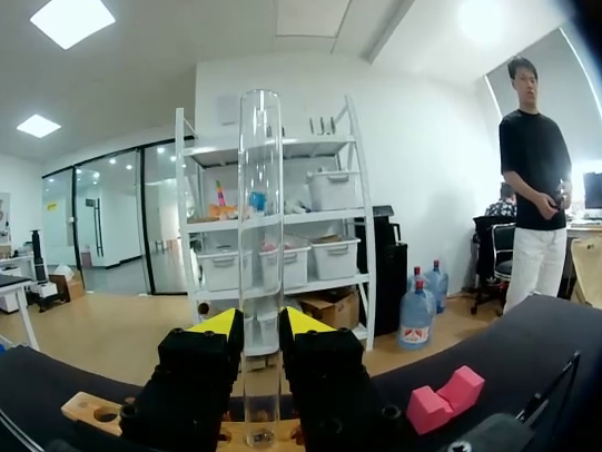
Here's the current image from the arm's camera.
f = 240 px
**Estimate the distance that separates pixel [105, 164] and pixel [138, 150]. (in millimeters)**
800 millimeters

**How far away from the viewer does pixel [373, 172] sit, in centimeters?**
193.1 centimeters

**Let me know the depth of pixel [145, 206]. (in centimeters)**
291.0 centimeters

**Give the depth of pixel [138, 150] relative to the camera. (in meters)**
2.845 meters

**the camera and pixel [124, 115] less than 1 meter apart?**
nope

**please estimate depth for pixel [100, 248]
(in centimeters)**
291.3 centimeters

